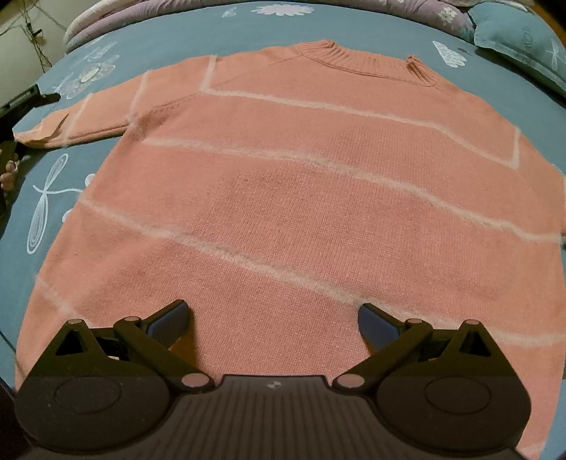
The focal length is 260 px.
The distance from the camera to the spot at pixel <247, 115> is 23.1 centimetres.
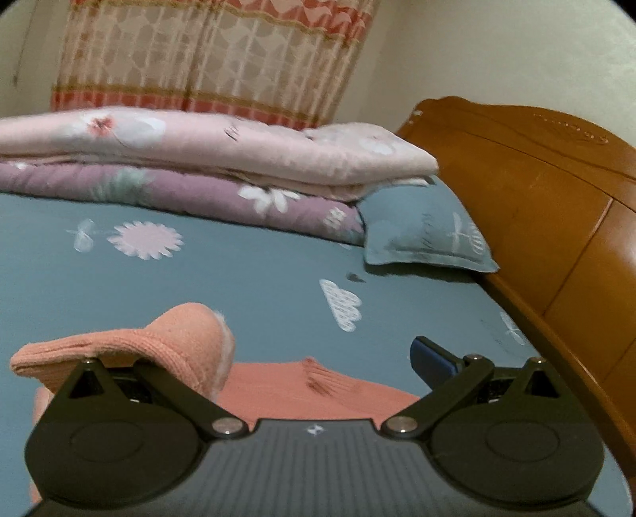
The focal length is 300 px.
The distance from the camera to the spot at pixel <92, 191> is 53.4 centimetres.
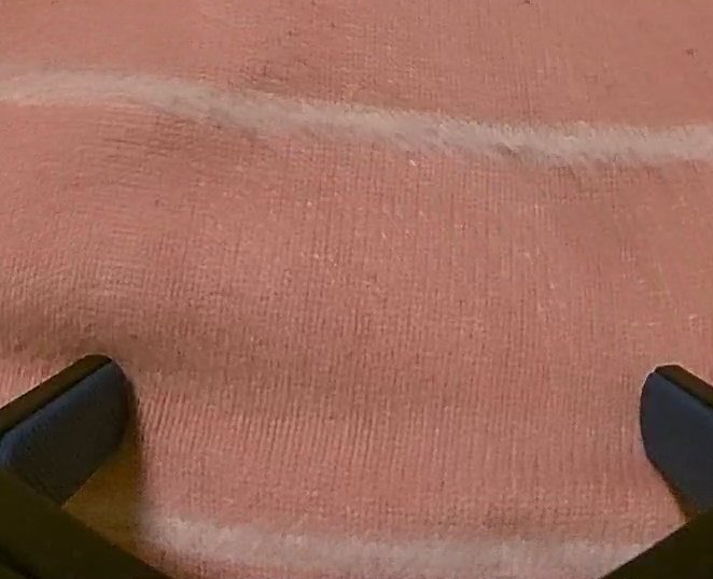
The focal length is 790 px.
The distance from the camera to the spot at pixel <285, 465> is 13.2 centimetres.
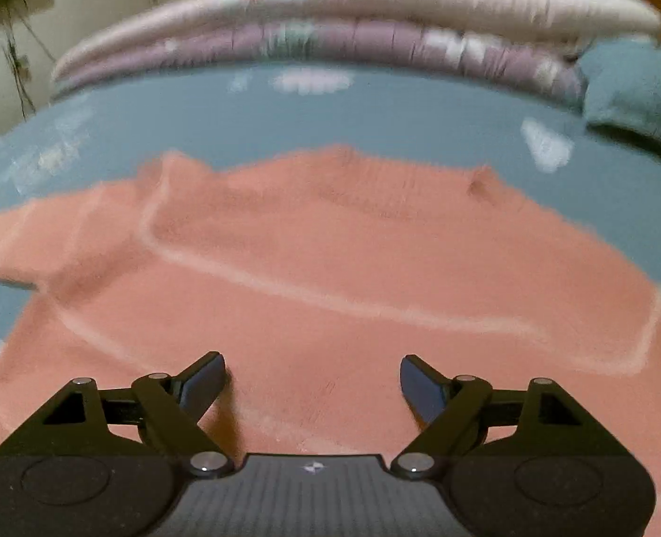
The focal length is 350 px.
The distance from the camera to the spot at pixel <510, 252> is 21.6 centimetres.
